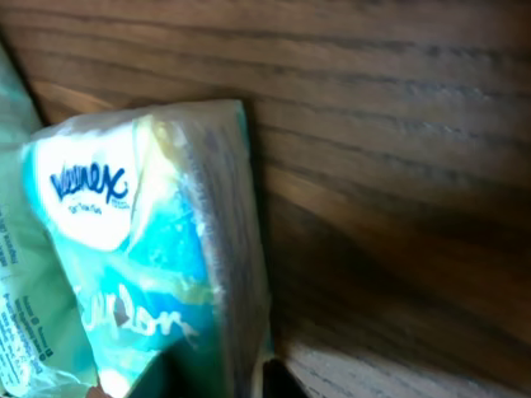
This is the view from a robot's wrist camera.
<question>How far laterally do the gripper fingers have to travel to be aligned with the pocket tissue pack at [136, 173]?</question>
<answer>Left by 17 millimeters</answer>
